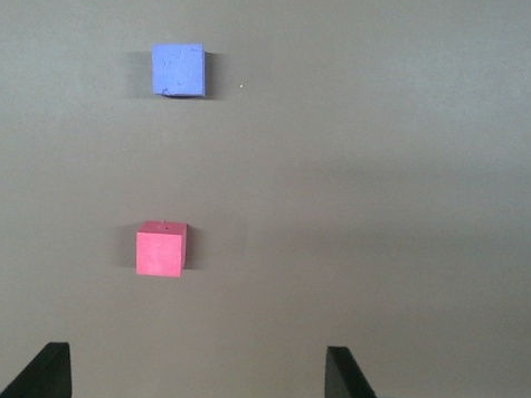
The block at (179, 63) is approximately 61 mm in width.
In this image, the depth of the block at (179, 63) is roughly 522 mm.
